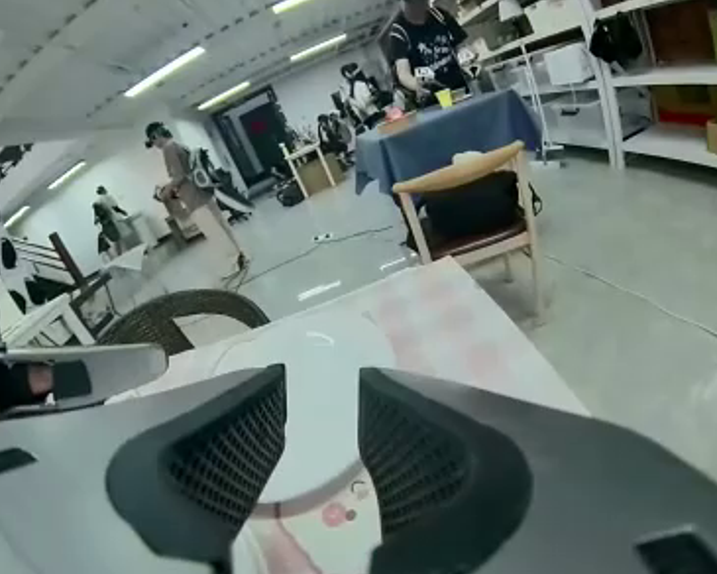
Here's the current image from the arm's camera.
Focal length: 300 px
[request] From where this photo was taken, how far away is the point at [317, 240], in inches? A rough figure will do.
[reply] Looks like 110 inches.
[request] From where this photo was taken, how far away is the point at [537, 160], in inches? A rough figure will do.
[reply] Looks like 89 inches.
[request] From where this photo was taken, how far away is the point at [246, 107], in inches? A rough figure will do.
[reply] Looks like 171 inches.
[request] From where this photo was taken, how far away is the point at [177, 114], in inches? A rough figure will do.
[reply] Looks like 159 inches.
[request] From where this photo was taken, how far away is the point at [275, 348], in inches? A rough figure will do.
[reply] Looks like 10 inches.
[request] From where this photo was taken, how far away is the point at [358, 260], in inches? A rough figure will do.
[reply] Looks like 84 inches.
